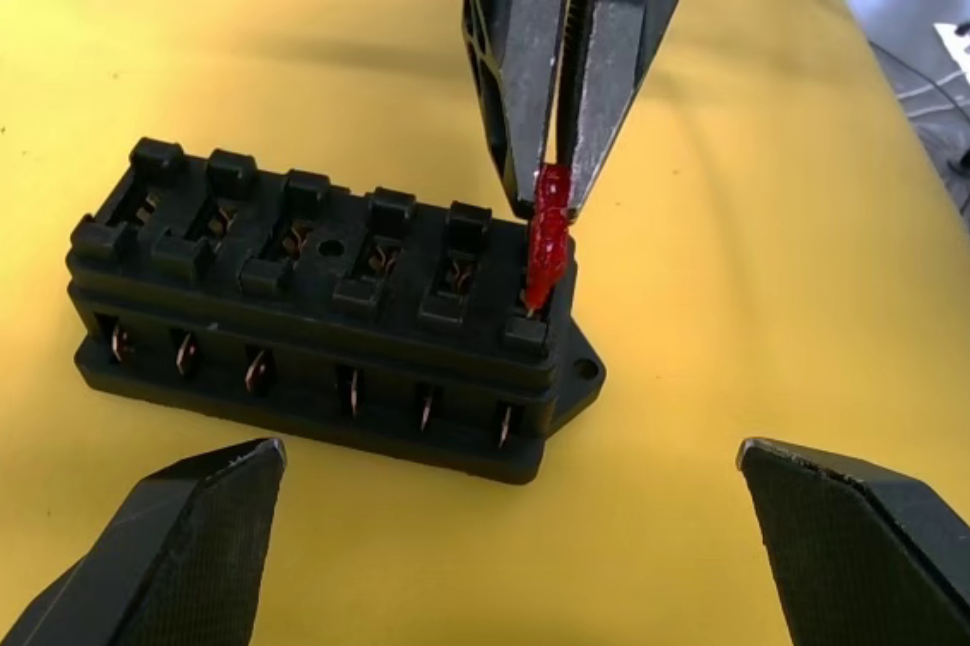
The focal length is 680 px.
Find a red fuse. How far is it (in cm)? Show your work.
Location: (549, 240)
Edges: (542, 306), (555, 165)
Apparent span = sqrt((555 - 542)^2 + (306 - 165)^2) = 142 px
Real span: about 2.4 cm
Depth = focal length * real span / apparent span = 680 * 2.4 / 142 = 11.5 cm
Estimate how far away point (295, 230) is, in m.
0.14
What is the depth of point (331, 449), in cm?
13.5
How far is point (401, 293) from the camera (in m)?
0.12
